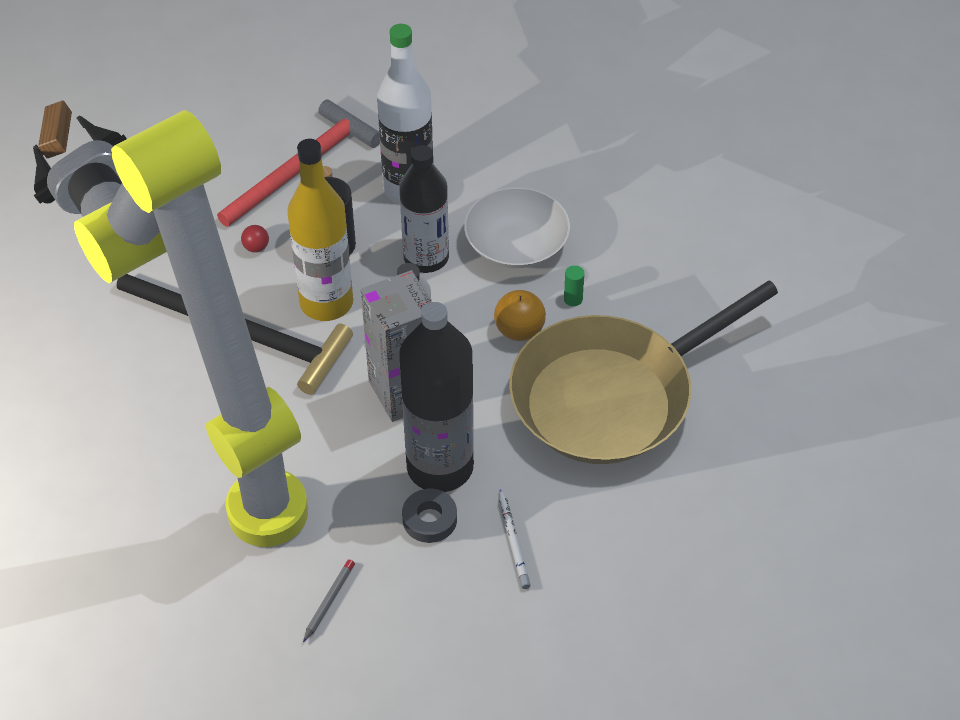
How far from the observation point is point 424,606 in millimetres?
2110

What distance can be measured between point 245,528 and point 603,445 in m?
0.48

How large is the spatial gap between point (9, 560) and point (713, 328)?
96.5 centimetres

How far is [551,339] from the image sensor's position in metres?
2.33

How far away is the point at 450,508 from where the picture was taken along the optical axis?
217.6 centimetres

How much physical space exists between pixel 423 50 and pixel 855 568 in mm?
1112

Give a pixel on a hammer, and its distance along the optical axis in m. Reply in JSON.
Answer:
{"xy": [258, 333], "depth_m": 2.348}

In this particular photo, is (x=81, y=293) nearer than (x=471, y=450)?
No

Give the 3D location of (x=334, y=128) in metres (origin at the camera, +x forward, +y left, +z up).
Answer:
(2.593, 0.220, 0.350)

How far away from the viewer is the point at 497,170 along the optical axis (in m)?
2.57

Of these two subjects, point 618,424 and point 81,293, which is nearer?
point 618,424

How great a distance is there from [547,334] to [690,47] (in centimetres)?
66.9

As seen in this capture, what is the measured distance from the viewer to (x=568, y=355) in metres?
2.35

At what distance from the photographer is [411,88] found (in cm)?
236.8

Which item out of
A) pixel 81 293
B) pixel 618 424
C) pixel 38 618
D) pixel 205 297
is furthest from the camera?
pixel 81 293

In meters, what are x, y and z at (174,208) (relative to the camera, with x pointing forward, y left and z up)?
(1.797, 0.320, 0.159)

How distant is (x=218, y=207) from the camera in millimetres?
2527

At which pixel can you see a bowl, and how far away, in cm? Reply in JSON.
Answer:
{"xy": [517, 227], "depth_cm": 249.5}

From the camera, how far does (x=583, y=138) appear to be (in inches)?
102.91
